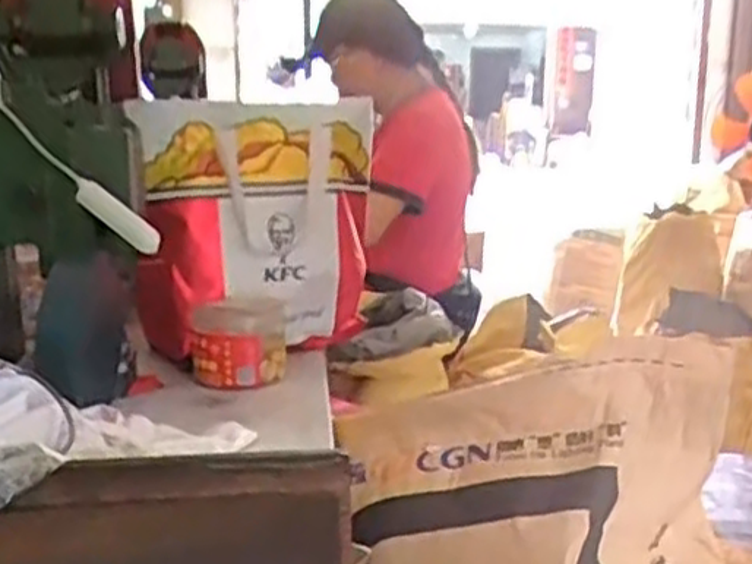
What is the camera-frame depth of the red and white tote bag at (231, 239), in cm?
105.1
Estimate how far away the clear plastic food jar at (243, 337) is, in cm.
97.7
